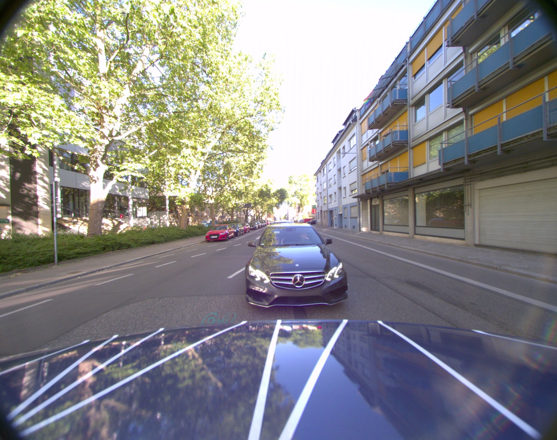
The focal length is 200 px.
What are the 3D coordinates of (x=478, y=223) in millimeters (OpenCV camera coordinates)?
(8849, 77, 8722)

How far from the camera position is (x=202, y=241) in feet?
56.1

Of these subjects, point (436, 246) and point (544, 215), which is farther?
point (436, 246)

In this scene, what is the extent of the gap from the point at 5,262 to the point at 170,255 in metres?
5.33

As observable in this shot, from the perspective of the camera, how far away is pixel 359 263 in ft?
24.1

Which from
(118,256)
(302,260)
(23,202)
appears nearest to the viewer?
(302,260)

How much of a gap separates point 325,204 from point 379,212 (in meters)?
21.2

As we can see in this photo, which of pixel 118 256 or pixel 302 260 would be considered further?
pixel 118 256

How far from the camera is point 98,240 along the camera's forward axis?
974 centimetres

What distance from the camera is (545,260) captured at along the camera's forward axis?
255 inches

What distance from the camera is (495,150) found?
21.8ft

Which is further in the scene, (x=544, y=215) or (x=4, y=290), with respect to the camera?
(x=544, y=215)

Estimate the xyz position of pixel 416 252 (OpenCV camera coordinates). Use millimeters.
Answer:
(6448, 1447, 9227)

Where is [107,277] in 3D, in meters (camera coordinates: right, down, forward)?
(-5.83, 1.88, 6.63)

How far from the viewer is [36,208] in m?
13.3

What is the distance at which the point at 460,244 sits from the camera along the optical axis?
378 inches

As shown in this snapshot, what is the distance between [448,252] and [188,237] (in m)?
18.5

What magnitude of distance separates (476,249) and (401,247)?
9.44 feet

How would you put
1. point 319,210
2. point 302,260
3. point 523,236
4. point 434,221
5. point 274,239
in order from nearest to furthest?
point 302,260, point 274,239, point 523,236, point 434,221, point 319,210

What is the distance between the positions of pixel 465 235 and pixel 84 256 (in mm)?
17595

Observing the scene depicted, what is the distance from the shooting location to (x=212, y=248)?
511 inches

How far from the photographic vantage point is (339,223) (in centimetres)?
3011

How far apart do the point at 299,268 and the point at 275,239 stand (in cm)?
188
